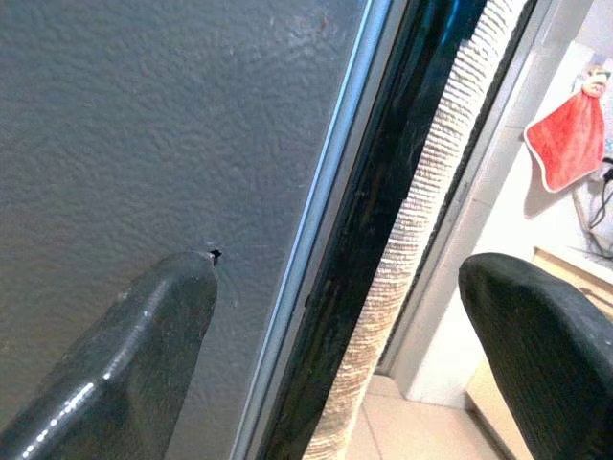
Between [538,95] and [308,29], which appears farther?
[538,95]

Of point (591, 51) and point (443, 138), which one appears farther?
point (591, 51)

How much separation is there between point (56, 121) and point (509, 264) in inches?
4.40

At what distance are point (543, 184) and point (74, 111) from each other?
3.702ft

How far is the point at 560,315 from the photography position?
6.5 cm

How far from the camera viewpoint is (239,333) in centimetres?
12.2

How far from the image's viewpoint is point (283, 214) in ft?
0.35

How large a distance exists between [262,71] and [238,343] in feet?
0.27

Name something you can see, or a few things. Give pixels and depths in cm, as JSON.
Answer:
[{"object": "red cloth", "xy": [569, 145], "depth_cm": 96.1}]

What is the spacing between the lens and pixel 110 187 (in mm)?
99

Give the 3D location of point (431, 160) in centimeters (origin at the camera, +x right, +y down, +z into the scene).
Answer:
(3.3, -1.9, 10.3)

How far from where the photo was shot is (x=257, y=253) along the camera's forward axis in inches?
4.35

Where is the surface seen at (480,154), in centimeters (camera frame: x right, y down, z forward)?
(48.1, -21.4, 108.1)

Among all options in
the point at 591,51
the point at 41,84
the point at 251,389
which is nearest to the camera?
the point at 41,84

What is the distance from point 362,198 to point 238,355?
66mm

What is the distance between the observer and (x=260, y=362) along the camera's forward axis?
0.423 ft

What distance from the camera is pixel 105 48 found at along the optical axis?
0.09 m

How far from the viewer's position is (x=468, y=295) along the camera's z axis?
9.6cm
